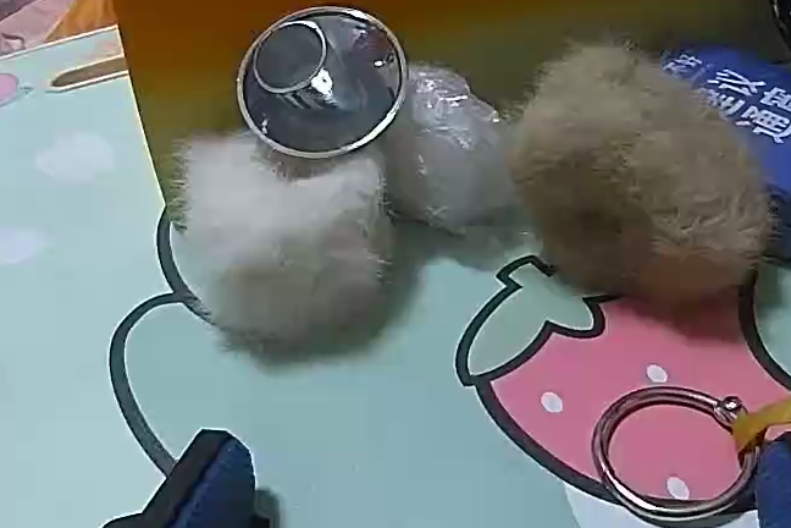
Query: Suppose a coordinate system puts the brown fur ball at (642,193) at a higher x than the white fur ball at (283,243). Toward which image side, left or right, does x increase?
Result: right
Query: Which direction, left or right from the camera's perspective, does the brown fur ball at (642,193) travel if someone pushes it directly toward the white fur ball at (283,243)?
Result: left
